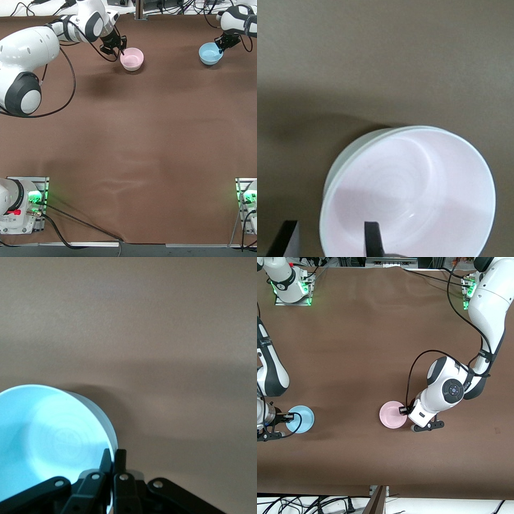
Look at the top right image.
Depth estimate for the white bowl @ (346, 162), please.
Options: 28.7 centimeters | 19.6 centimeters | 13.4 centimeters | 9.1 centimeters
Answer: 19.6 centimeters
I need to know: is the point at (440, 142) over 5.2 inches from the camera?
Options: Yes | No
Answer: Yes
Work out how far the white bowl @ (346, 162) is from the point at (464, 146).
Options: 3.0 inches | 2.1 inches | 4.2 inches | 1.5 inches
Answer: 3.0 inches
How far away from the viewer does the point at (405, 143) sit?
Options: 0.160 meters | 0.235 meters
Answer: 0.235 meters
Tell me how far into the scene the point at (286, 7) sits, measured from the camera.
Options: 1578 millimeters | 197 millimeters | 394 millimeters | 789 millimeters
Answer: 197 millimeters
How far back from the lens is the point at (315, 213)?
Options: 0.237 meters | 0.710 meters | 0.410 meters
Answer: 0.237 meters
